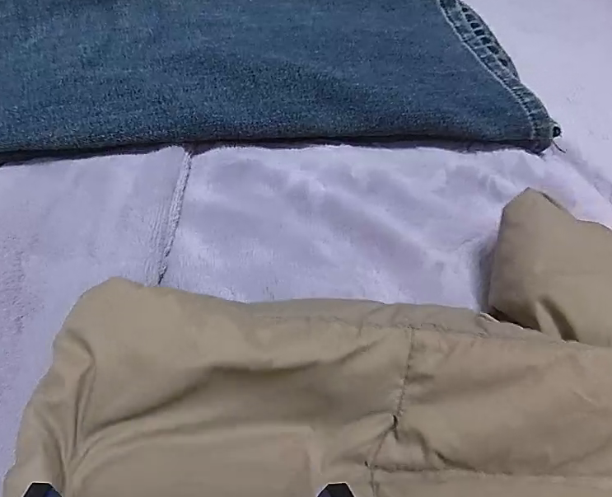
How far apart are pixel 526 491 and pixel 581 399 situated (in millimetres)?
32

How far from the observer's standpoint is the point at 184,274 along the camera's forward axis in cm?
20.1

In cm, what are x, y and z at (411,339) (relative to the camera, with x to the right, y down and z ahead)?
(3.0, 2.4, 13.9)

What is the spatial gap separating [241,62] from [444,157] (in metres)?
0.123

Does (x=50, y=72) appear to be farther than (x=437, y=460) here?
Yes

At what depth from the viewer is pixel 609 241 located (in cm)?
19.0

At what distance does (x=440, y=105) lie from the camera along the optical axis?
11.42 inches

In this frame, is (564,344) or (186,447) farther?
(564,344)

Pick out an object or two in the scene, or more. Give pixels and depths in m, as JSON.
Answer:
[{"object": "tan puffer jacket", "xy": [432, 459], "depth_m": 0.127}, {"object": "blue jeans", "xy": [184, 55], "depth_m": 0.275}, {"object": "coat", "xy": [473, 459], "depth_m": 0.127}]

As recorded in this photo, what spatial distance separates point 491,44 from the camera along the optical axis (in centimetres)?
34.9

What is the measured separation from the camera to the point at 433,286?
218mm

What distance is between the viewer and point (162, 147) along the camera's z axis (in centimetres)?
24.4

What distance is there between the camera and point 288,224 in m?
0.226

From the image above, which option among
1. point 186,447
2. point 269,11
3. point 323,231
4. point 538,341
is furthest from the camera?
point 269,11

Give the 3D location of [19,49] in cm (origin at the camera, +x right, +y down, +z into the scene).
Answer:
(-16.2, -13.1, 26.1)

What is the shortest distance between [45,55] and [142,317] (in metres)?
0.213

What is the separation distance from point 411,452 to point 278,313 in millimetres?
53

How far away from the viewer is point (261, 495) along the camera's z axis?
0.113 m
